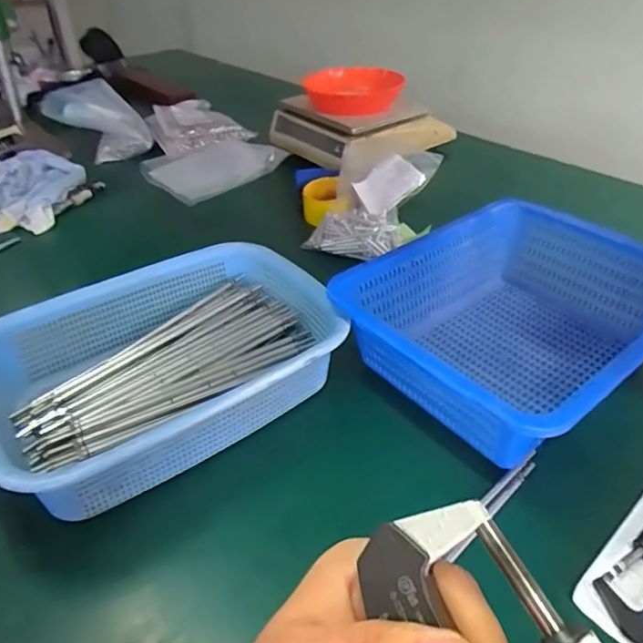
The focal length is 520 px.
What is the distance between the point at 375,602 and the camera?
167 mm

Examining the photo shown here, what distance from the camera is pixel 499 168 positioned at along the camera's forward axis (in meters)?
1.077

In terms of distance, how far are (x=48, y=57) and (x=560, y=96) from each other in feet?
4.574

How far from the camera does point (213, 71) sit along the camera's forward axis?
1511 millimetres

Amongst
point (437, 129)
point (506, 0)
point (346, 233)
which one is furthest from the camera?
point (506, 0)

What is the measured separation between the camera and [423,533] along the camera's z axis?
167 millimetres

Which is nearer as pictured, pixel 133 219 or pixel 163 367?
pixel 163 367

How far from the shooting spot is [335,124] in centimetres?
94.6

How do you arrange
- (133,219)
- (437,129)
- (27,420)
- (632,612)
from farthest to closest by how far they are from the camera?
(437,129)
(133,219)
(27,420)
(632,612)

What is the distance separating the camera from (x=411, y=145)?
1000 millimetres

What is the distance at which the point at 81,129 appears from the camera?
976mm

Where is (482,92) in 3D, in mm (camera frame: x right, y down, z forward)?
(518, -739, 1621)

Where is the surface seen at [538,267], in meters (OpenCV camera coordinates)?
(0.281, -0.072, 0.668)

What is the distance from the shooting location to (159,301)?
0.618 meters

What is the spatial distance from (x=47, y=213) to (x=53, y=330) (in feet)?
1.178

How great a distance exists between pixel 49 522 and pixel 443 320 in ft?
1.538

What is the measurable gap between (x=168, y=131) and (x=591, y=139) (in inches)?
48.59

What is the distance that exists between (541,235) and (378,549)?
0.594 m

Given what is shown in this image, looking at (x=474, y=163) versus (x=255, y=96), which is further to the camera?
(x=255, y=96)

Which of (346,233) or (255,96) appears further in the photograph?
(255,96)

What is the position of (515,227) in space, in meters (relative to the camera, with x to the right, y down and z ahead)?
(0.257, -0.126, 0.680)

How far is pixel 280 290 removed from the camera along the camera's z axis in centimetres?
63.0

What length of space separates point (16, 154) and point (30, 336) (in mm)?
532
